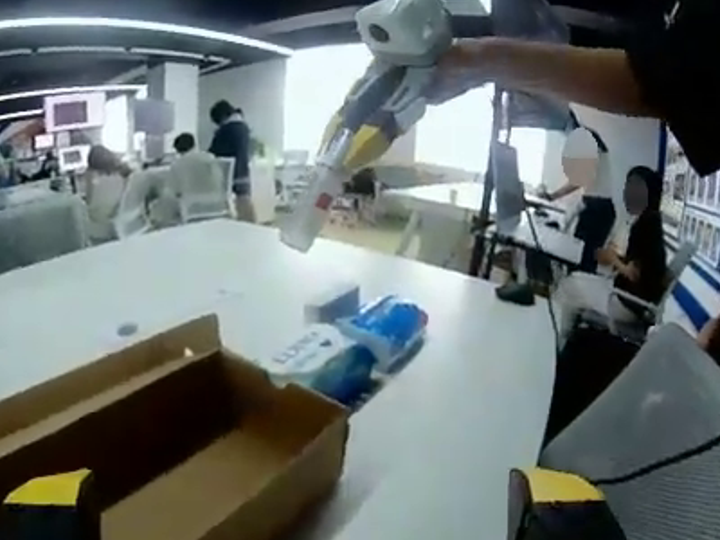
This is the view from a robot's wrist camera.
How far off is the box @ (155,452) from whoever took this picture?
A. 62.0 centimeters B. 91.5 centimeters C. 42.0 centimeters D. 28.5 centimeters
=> D
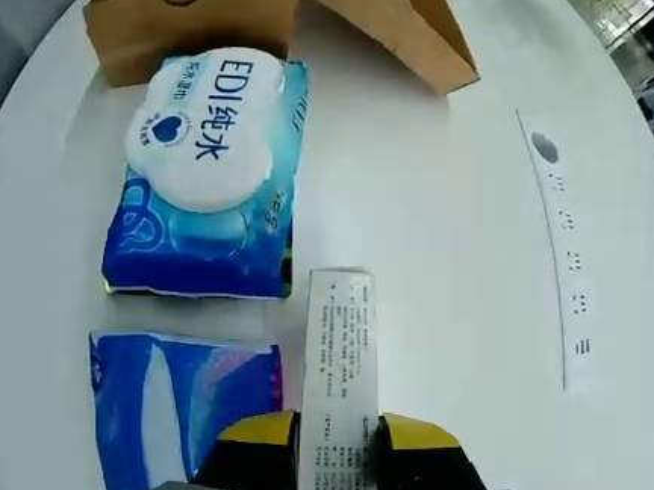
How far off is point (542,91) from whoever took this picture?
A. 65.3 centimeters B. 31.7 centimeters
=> B
